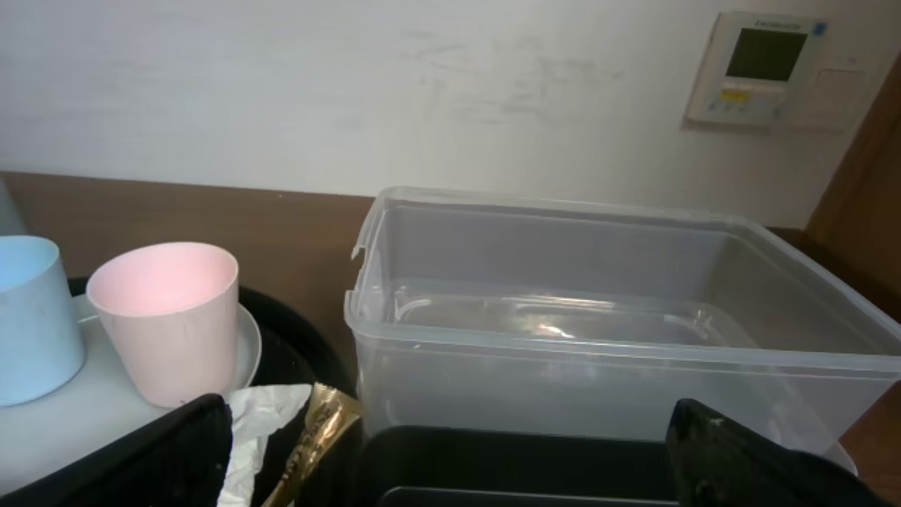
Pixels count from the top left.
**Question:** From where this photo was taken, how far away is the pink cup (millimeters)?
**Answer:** 294 millimeters

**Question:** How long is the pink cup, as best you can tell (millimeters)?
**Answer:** 100 millimeters

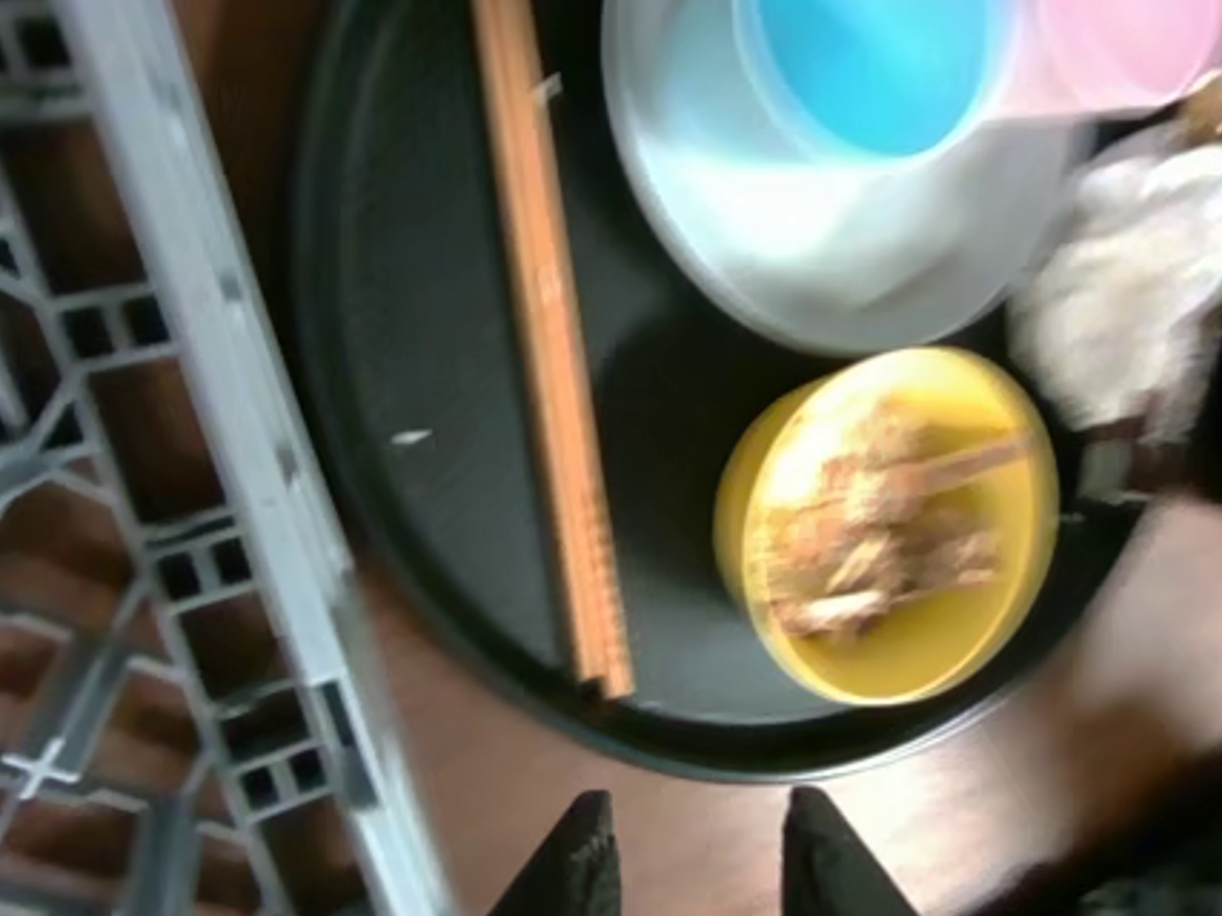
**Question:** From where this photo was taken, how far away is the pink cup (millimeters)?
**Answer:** 273 millimeters

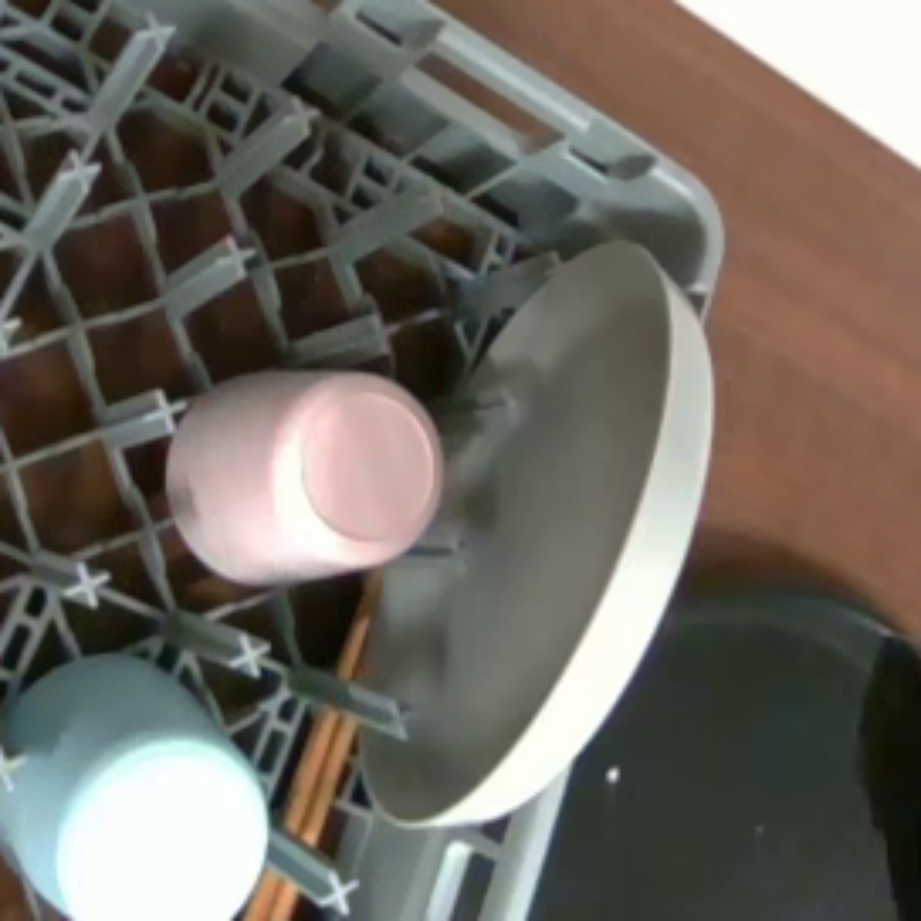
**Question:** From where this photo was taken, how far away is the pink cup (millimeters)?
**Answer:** 320 millimeters

